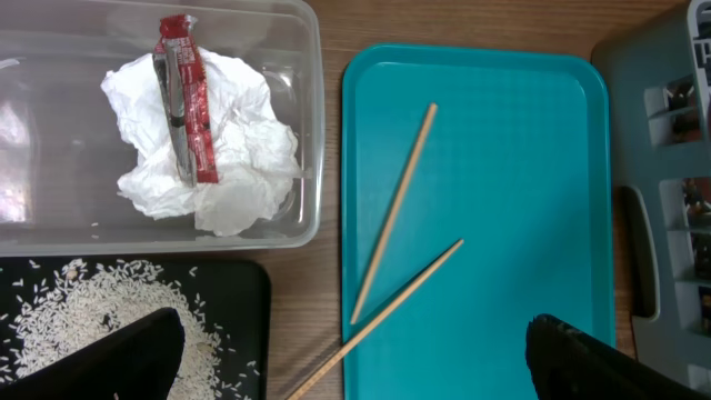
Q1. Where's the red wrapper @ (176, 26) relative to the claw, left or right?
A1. Left.

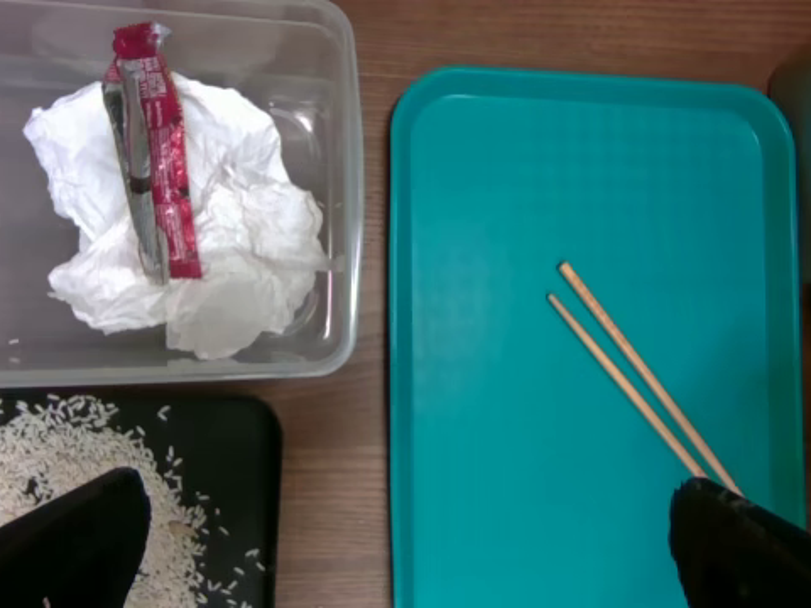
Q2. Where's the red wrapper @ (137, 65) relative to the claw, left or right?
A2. Left.

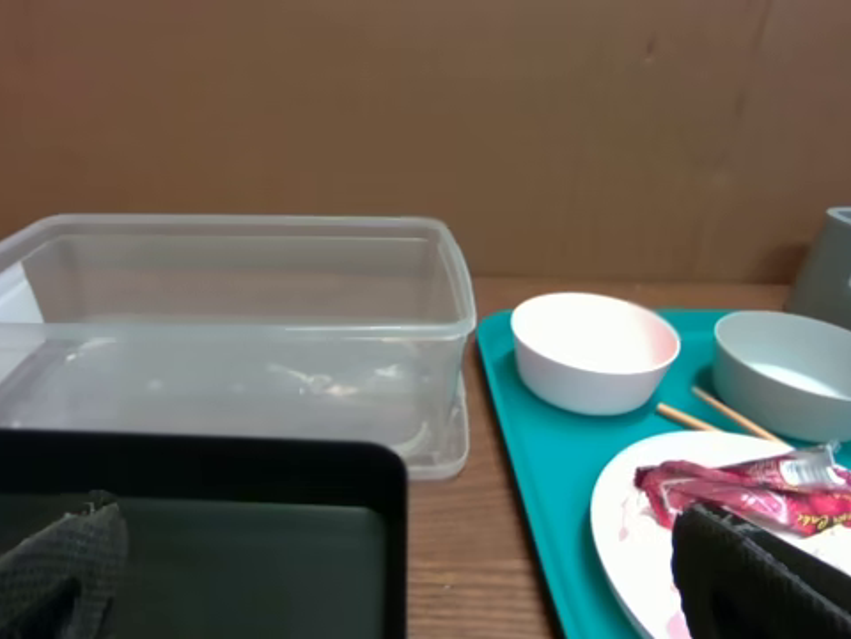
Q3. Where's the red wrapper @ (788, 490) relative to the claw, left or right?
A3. Right.

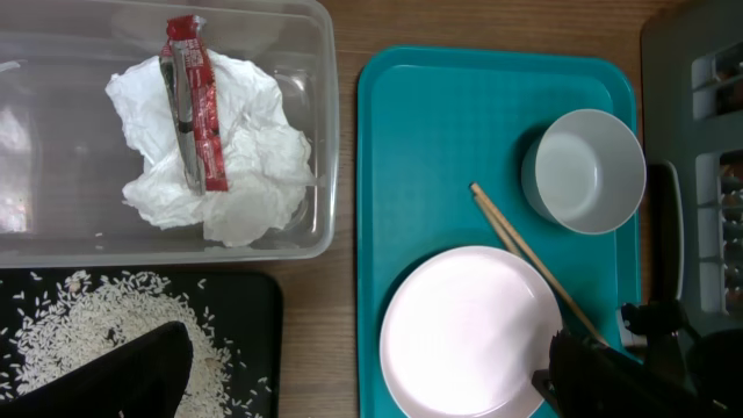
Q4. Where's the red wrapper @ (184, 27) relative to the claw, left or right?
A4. Left.

